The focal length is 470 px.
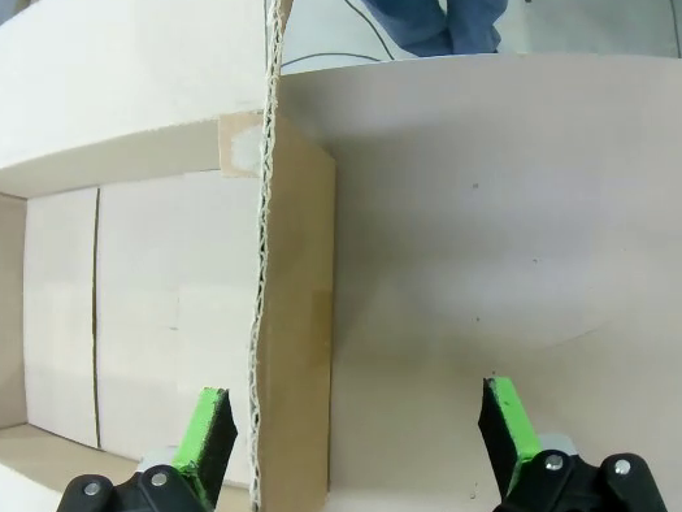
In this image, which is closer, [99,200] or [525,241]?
[525,241]

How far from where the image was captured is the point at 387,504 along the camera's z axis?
296 millimetres

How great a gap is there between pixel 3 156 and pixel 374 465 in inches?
14.60

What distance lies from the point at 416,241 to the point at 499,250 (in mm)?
55

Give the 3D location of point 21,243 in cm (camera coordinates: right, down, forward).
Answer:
(-34.6, -1.4, 42.9)

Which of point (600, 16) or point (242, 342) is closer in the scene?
point (242, 342)

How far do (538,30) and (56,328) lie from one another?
1267mm

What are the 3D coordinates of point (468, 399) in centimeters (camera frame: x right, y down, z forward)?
(8.2, 9.2, 28.7)

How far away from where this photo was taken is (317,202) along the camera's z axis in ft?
0.961

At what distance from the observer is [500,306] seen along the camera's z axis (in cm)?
28.6

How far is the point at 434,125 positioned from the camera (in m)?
0.307

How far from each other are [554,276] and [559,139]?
0.090m

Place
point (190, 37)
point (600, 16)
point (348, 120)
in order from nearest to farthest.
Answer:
point (190, 37) → point (348, 120) → point (600, 16)

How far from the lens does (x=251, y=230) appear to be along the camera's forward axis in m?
0.337

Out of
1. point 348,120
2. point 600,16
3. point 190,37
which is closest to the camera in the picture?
point 190,37

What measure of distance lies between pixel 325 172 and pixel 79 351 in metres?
0.285

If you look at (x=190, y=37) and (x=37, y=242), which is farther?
(x=37, y=242)

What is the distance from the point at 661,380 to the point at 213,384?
318 millimetres

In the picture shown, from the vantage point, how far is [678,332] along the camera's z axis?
24.8cm

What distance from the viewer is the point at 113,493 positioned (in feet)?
0.334

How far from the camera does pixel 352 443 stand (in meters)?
0.307

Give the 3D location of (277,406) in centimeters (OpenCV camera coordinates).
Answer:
(-3.3, 7.8, 23.6)

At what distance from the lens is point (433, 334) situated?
297 mm
